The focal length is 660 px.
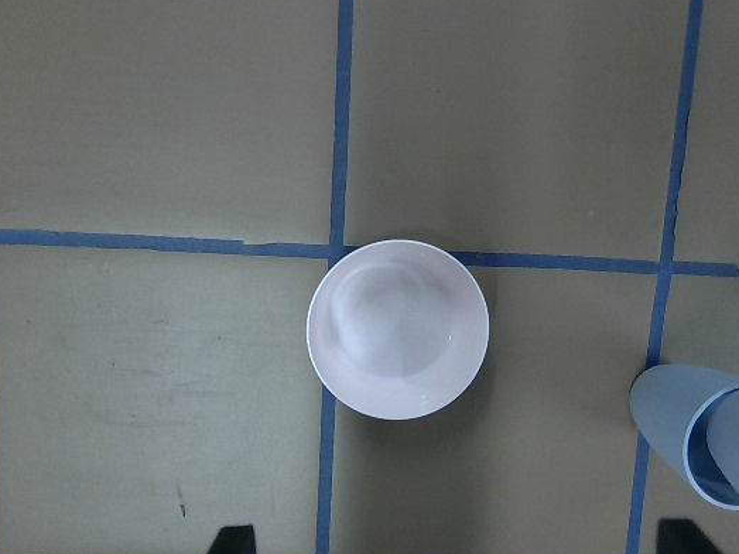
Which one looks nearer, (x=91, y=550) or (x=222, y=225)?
(x=222, y=225)

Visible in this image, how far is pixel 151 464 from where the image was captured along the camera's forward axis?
1.592 ft

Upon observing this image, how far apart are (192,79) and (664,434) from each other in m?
0.382

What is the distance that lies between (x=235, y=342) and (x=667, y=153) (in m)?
0.334

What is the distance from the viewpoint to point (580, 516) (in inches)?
19.63

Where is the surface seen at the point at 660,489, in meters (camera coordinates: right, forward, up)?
(0.226, 0.496, -0.165)

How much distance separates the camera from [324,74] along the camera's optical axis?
44.6cm

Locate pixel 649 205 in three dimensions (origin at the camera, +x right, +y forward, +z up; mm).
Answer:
(200, 464, 51)

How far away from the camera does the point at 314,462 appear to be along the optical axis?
0.487 meters

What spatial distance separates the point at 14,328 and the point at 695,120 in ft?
1.625

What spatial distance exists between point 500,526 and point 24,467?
1.156ft

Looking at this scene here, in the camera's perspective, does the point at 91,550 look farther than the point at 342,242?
Yes

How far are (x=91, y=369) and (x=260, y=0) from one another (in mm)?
276

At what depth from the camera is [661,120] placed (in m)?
0.455

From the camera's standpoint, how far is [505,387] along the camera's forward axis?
48.2cm

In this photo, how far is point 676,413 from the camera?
40.1 centimetres

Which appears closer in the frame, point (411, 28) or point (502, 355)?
point (411, 28)

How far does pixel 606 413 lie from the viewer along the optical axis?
48.7 centimetres

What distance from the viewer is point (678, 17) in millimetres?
444

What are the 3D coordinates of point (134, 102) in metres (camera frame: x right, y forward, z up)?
(-0.153, 0.447, 0.114)

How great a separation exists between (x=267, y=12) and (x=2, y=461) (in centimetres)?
36.5
